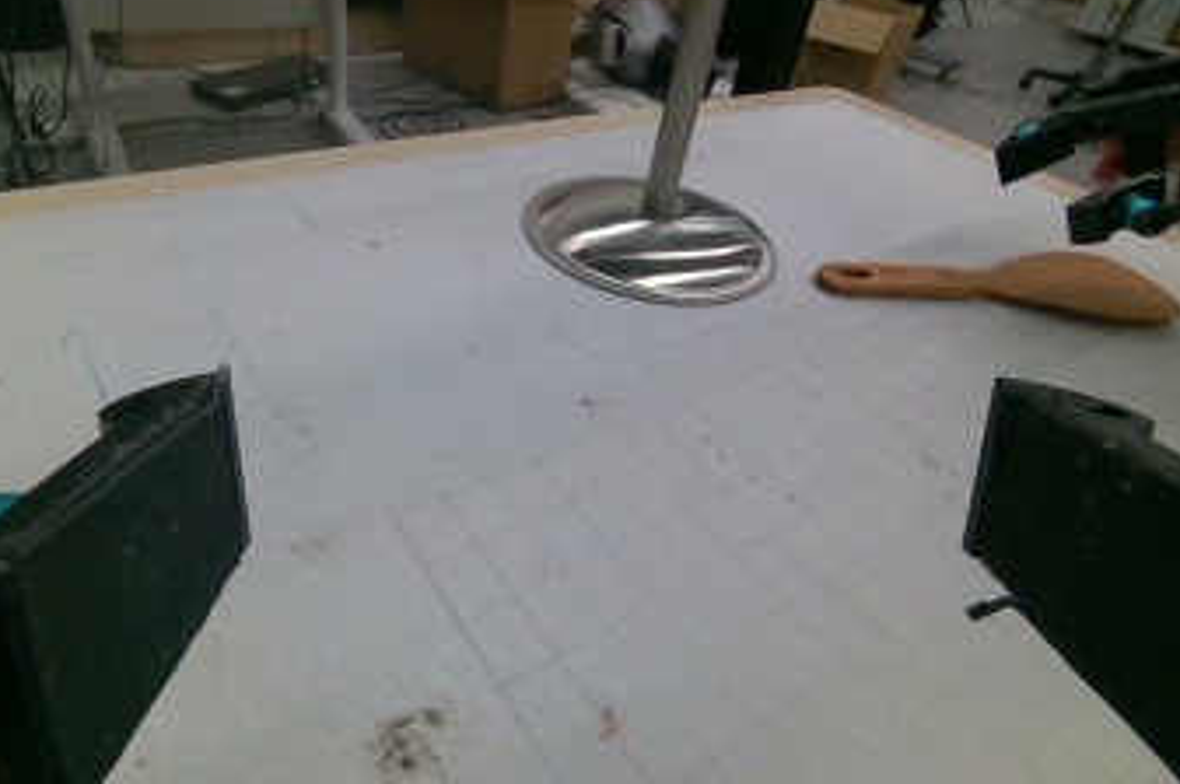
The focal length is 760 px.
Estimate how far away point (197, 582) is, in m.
0.074
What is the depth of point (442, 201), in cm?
45.7
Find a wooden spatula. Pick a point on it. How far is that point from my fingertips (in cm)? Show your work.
Where the fingertips would meet: at (594, 414), depth ≈ 11.4 cm
Wooden spatula: at (1076, 285), depth ≈ 43.0 cm
Ahead = object depth − fingertip depth = 43.0 − 11.4 = 31.6 cm
Right of the fingertips ≈ 30.2 cm
Down from the fingertips ≈ -5.3 cm
Distance = √(ahead² + right² + down²) = √(31.6² + 30.2² + (-5.3)²) = 44.0 cm
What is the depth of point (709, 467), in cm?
30.2
